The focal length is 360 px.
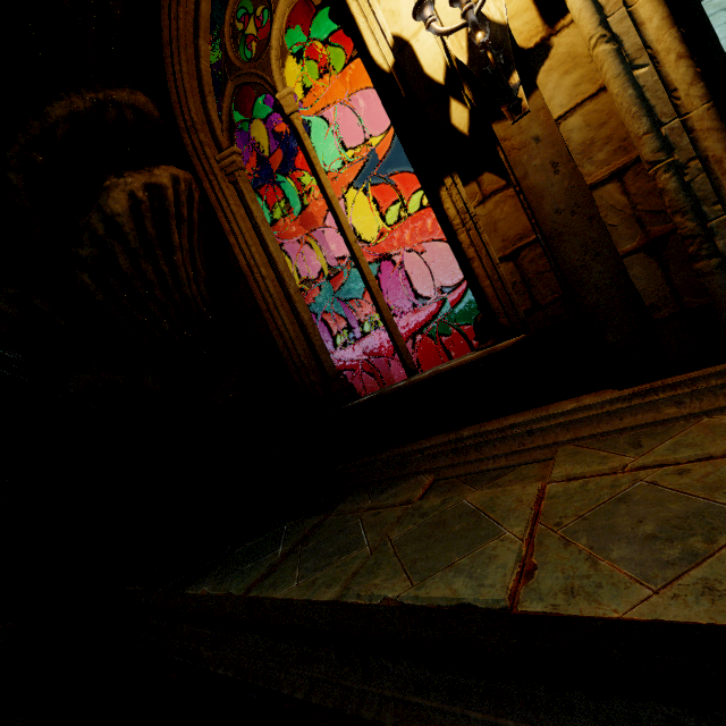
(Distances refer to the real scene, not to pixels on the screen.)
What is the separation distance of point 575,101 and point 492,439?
1896 mm

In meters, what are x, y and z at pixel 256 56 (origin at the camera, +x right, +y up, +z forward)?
(-0.94, 2.72, 3.22)

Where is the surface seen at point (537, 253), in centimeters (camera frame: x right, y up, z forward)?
(102, 64, 214)

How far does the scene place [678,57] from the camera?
1.57 metres

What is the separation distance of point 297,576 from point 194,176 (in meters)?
3.66

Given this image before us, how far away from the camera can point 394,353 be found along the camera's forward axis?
6.52m

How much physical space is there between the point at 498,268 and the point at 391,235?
4.94 m

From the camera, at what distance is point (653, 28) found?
1.61 meters

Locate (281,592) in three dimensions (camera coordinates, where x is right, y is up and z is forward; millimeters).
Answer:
(-432, -1225, 1936)

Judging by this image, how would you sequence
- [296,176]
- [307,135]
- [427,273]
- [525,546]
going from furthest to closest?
[427,273]
[296,176]
[307,135]
[525,546]

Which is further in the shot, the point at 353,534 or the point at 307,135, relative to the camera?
the point at 307,135

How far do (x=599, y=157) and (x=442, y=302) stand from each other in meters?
7.63

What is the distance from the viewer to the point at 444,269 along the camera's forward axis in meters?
9.46

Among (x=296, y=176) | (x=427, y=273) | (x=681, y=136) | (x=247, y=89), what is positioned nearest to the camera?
(x=681, y=136)

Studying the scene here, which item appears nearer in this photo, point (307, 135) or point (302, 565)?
point (302, 565)

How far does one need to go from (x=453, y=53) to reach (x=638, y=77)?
3.20 feet

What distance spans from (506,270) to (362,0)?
6.60 feet

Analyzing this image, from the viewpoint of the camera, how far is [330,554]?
6.94ft

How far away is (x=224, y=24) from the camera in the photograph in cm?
329

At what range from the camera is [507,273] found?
225 cm

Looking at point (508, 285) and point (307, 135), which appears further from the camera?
point (307, 135)

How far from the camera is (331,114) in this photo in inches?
275

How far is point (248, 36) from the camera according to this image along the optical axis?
6031 mm
